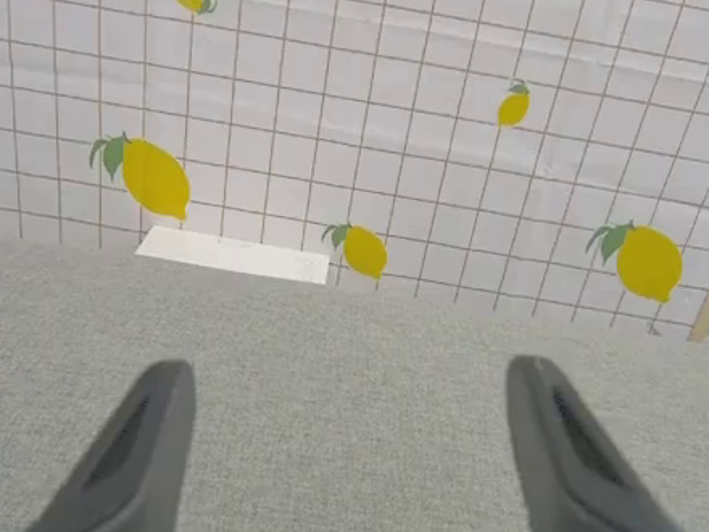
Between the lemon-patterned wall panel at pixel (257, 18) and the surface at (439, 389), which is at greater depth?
lemon-patterned wall panel at pixel (257, 18)
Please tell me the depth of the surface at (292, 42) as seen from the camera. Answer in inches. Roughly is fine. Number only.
34
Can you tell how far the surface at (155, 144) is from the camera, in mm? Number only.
919
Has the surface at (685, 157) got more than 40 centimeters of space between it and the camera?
Yes.
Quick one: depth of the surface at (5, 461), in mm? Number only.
262
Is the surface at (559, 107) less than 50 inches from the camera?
Yes.
